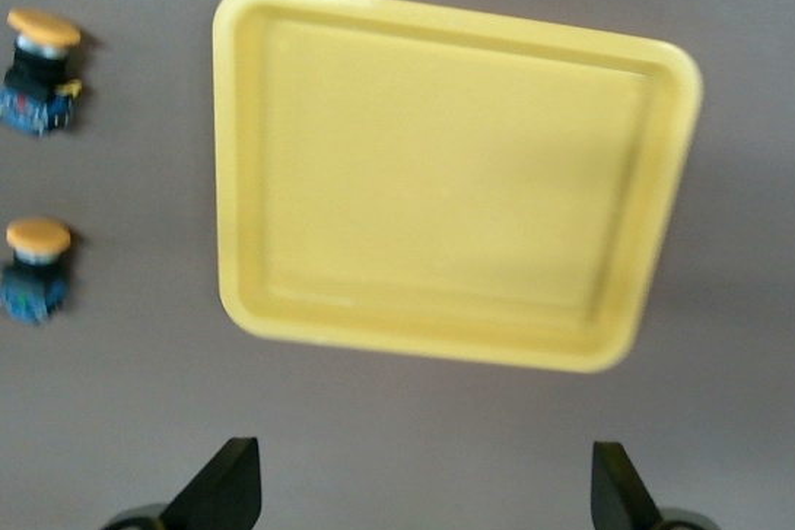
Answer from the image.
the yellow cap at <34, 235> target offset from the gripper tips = 32 cm left, then 4 cm up, then 27 cm forward
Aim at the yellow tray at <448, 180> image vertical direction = Up
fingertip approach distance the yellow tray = 29 cm
